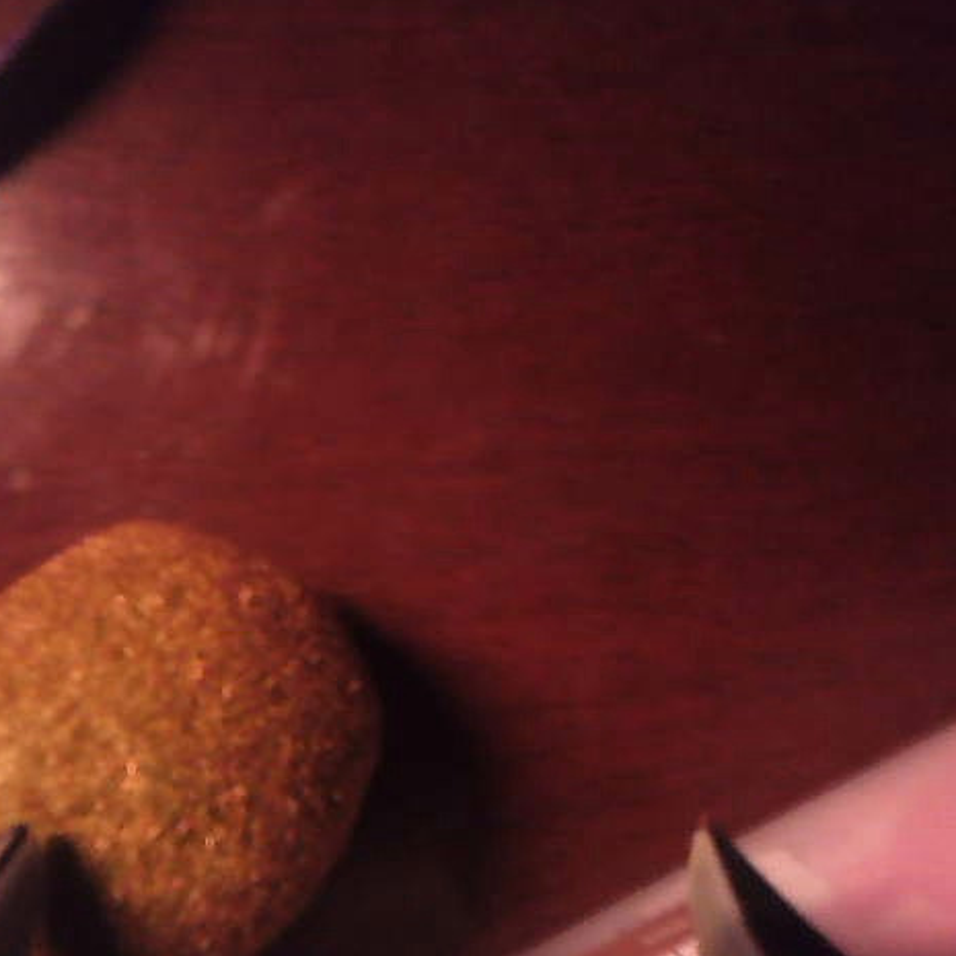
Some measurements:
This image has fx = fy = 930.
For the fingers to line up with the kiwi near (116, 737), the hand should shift 30 millimeters left.
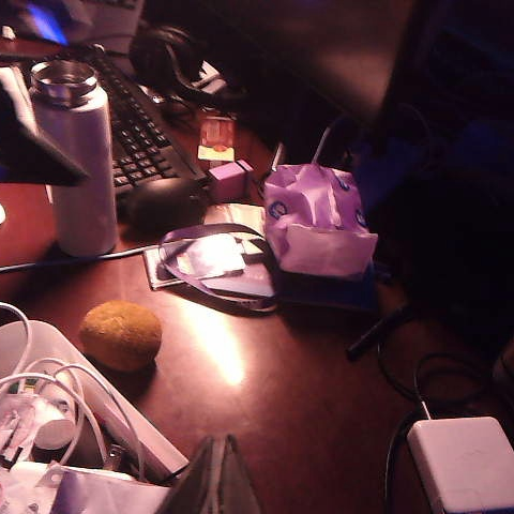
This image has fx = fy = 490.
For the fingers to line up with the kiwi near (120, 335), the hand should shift 119 millimeters left.
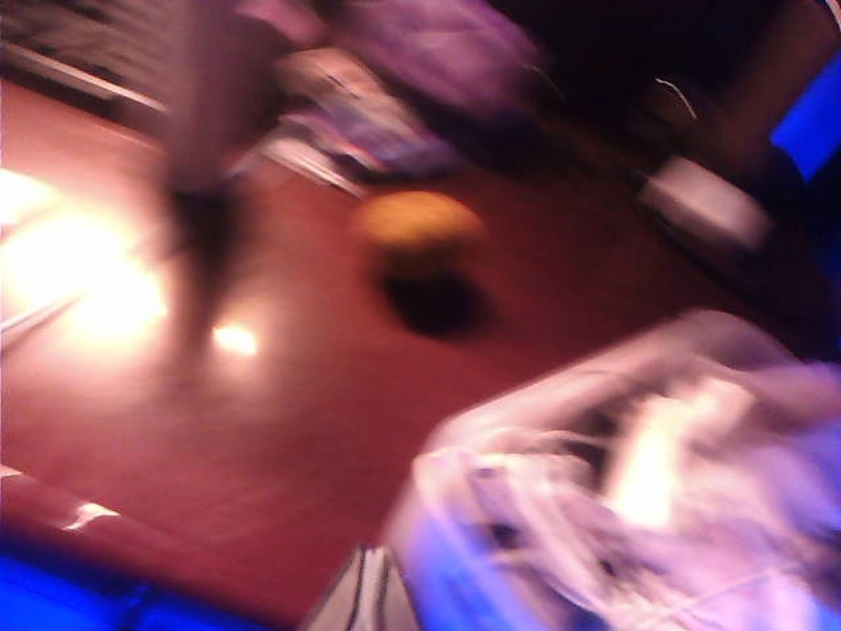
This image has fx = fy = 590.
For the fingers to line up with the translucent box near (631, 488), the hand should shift 98 millimeters right.
